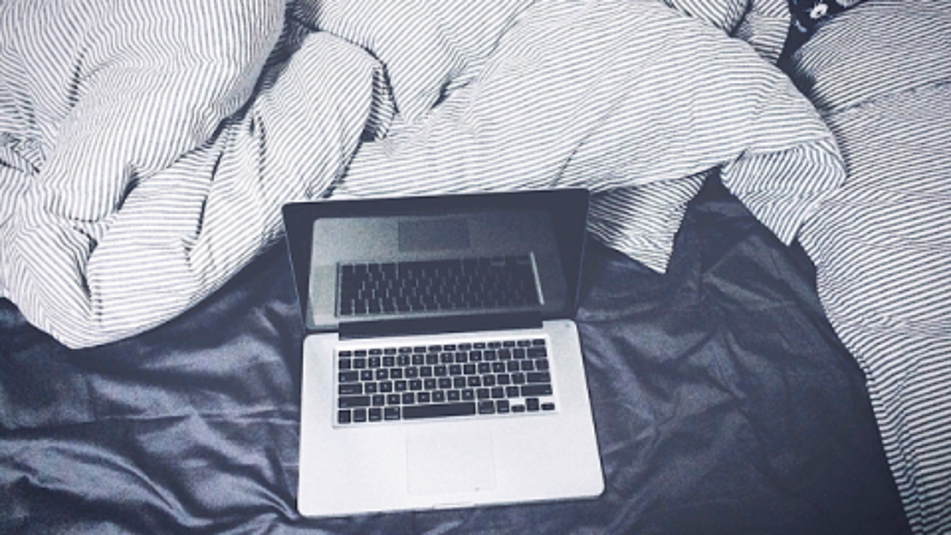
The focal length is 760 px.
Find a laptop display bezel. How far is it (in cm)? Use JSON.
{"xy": [442, 205], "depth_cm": 89.6}
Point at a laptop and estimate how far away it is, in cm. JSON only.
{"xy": [442, 351], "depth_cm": 99.4}
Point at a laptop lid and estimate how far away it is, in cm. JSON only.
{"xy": [438, 252], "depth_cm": 98.0}
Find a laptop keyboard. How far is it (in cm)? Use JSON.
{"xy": [442, 381], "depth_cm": 97.7}
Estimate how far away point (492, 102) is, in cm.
96.9
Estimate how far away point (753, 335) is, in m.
1.031
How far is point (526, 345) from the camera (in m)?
1.006
